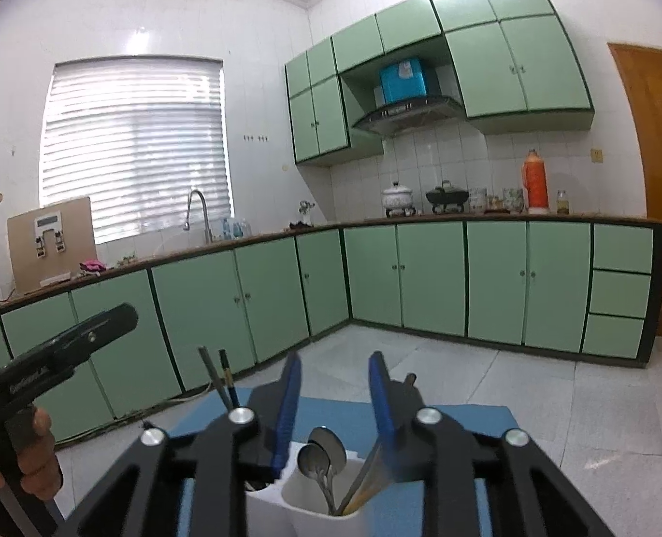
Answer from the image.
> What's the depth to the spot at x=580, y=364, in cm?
112.0
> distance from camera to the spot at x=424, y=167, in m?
2.181
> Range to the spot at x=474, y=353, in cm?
154.4
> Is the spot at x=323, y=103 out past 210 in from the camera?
no
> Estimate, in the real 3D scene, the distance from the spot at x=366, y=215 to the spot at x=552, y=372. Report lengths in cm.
201.3
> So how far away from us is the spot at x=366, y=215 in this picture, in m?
2.684
